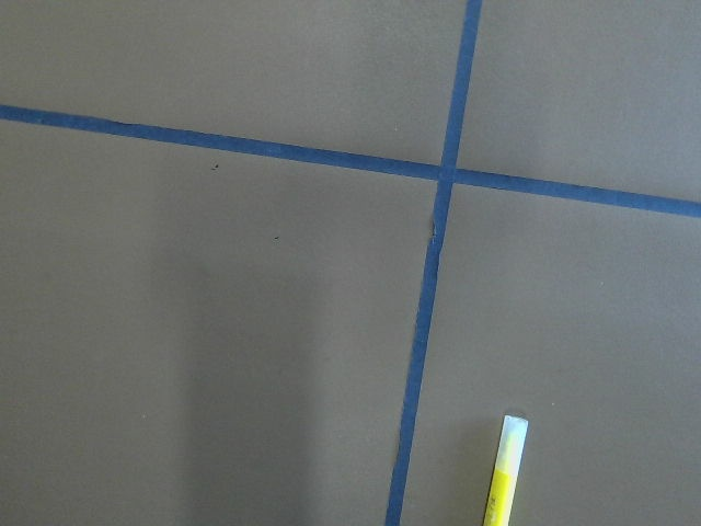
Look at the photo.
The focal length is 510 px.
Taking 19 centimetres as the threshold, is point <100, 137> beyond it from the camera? Yes
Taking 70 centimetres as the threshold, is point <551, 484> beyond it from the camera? No
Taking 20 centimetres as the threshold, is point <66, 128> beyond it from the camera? Yes
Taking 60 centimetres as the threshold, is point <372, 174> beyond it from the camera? No
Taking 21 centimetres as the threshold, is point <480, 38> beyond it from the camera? Yes
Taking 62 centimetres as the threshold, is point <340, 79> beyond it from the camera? No
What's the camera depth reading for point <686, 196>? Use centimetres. Point <686, 196> sits about 34.2 centimetres away.
